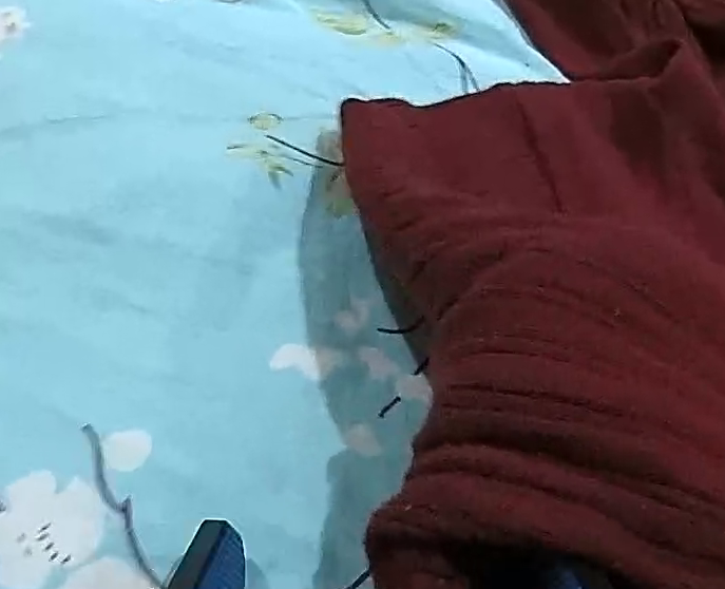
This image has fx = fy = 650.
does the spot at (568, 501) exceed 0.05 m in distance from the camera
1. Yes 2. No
1
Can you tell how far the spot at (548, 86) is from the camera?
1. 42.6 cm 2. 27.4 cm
2
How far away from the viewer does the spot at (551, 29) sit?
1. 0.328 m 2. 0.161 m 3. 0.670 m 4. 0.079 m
1
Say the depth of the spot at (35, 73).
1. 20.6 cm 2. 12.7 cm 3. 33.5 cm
1
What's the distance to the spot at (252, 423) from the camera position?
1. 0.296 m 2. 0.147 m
2
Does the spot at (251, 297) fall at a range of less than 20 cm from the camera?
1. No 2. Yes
2
